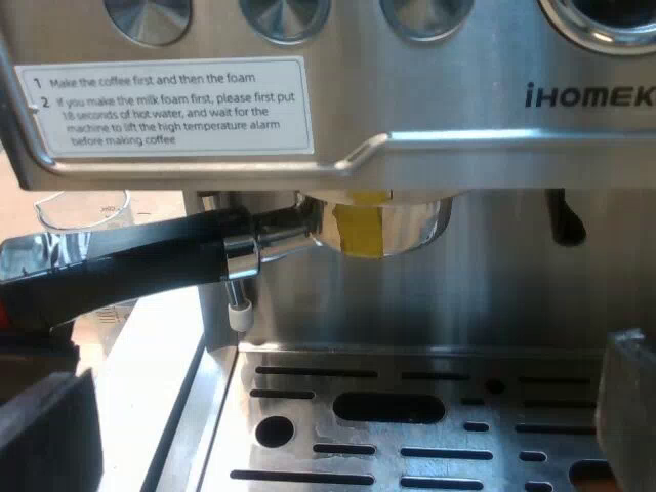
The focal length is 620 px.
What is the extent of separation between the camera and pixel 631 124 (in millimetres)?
147

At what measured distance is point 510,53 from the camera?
13.9 centimetres

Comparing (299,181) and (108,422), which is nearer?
(299,181)

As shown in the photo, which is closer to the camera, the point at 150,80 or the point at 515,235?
the point at 150,80

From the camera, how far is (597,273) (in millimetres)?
310

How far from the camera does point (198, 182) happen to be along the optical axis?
16.5cm

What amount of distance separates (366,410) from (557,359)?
0.349 ft

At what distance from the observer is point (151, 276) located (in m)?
0.210

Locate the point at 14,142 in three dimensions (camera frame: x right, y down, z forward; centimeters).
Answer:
(-8.2, -2.9, 16.1)

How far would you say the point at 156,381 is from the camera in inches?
13.62

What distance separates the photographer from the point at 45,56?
14.7 cm

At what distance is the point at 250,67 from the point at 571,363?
25.7 centimetres

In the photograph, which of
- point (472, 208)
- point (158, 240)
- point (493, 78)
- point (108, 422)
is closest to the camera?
point (493, 78)

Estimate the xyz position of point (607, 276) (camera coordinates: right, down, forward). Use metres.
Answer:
(0.133, 0.009, 0.310)

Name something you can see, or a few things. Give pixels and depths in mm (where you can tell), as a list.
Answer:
- espresso machine (461, 154): 154 mm
- measuring glass (82, 210)
- basket (385, 228): 207 mm
- drip tray (431, 451): 295 mm

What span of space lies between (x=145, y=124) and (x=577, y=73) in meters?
0.102

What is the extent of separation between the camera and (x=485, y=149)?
0.501ft

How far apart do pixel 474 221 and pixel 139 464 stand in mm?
198
